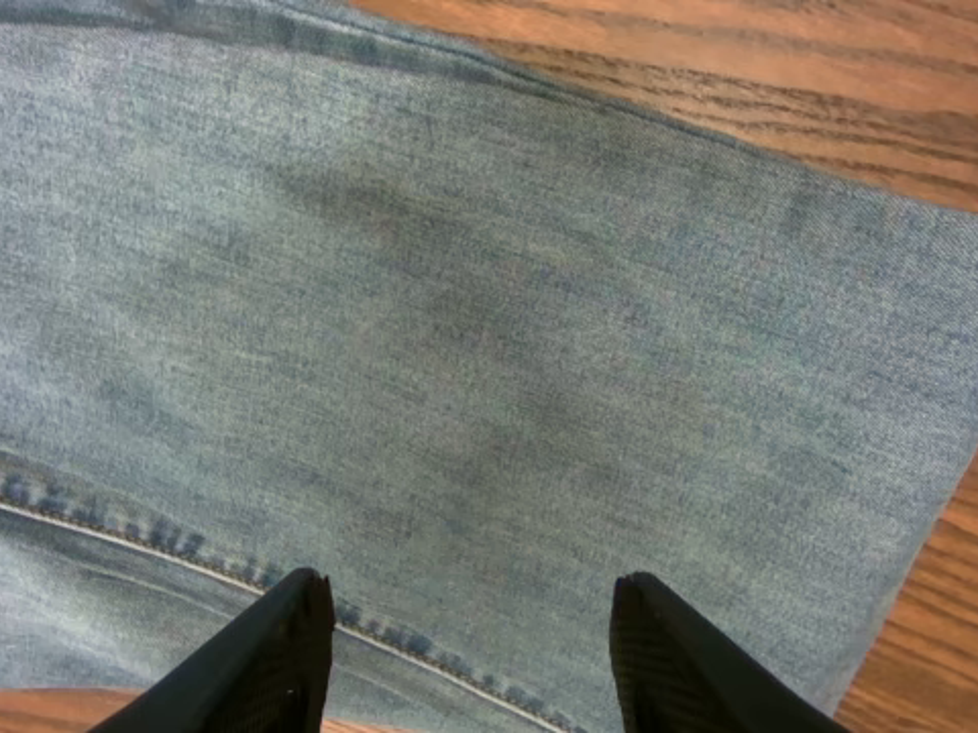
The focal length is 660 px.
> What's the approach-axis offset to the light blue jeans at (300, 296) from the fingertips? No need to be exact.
approximately 12 cm
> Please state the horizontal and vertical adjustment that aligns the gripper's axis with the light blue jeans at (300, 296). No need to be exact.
5 cm to the left, then 1 cm up
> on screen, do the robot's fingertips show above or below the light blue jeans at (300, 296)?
below
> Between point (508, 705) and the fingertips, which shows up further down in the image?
point (508, 705)
